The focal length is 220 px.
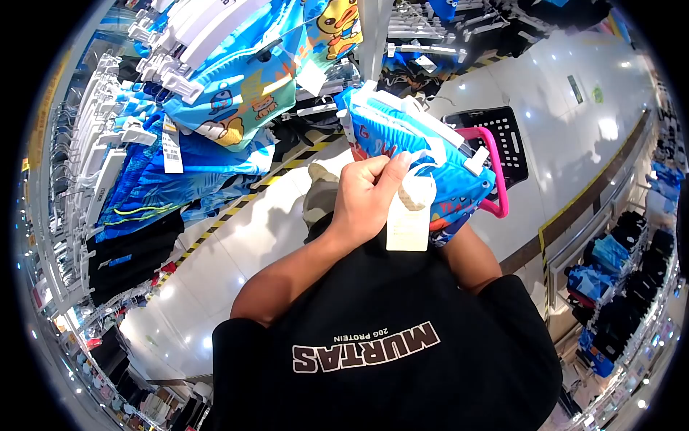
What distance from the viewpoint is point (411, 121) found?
266mm

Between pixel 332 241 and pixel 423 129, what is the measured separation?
18.4cm

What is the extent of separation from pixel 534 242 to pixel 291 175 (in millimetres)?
2263

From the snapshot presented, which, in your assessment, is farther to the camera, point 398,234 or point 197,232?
point 197,232

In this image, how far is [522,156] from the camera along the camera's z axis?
840mm

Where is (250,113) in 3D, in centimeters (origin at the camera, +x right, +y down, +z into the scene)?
(-15.8, -17.2, 31.9)

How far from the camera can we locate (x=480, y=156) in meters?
0.25

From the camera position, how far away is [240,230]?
1.70 metres

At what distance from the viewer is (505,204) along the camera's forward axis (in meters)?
0.43

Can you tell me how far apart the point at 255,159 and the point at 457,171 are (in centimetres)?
45.2

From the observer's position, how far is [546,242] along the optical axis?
162.2 centimetres

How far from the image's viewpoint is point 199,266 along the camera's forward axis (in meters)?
1.96

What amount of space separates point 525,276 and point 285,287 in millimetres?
2456

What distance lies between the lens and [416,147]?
0.867ft

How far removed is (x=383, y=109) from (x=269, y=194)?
141.5cm

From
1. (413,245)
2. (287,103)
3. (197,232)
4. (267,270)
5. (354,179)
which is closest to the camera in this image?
(354,179)

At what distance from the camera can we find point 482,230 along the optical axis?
5.664 ft

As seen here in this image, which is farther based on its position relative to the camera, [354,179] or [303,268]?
[303,268]

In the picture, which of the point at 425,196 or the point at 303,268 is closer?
the point at 425,196

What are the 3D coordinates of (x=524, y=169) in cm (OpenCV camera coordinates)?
(92.8, -26.0, 85.9)

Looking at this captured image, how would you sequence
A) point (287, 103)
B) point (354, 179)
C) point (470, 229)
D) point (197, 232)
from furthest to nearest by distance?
point (197, 232) → point (287, 103) → point (470, 229) → point (354, 179)

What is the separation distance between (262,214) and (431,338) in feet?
5.29

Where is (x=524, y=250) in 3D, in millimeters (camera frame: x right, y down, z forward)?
(1687, 301, 1562)
